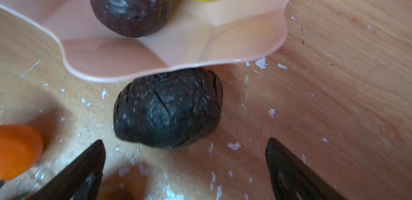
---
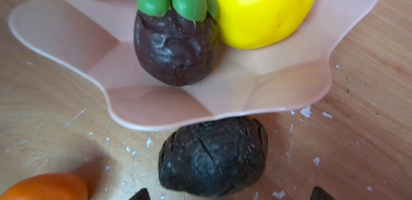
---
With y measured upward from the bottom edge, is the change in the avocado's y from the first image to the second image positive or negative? negative
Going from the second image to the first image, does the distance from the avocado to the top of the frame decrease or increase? decrease
